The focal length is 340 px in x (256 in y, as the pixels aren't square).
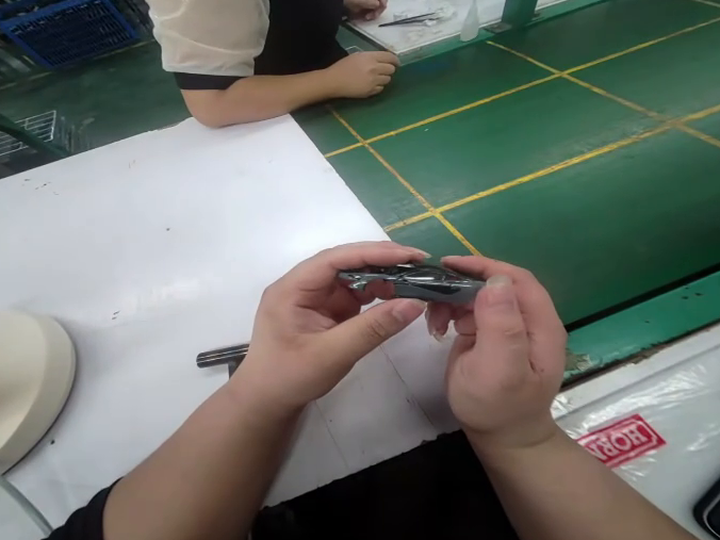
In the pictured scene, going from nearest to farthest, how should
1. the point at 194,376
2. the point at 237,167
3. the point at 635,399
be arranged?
the point at 635,399 → the point at 194,376 → the point at 237,167

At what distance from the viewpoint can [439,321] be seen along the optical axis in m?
0.253

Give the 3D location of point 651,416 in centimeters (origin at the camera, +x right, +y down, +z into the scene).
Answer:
(22.1, 14.4, 28.1)

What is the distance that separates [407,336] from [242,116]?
47.4 cm

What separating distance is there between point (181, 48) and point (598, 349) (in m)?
0.652

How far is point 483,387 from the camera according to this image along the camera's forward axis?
196mm

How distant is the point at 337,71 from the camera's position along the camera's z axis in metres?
0.464

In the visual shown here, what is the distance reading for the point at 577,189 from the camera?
38.3 centimetres

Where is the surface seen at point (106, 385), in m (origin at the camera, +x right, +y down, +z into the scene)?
(-0.251, 0.150, 0.347)

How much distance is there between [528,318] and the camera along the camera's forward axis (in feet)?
0.673

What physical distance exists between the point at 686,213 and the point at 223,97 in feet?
1.981

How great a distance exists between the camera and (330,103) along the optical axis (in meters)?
0.529

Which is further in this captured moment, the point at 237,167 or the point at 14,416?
the point at 237,167

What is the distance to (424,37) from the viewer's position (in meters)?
0.569

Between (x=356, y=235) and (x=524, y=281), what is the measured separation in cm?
20.8

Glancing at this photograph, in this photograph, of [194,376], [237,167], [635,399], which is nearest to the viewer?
[635,399]

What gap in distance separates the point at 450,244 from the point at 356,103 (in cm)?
37.8

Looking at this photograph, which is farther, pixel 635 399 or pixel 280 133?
pixel 280 133

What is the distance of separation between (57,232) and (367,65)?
0.555m

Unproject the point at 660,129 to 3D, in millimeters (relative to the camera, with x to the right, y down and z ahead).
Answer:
(387, -241, 414)

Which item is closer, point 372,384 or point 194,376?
point 372,384

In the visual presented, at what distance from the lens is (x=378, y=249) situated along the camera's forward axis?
0.663ft

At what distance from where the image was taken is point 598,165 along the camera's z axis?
1.301ft
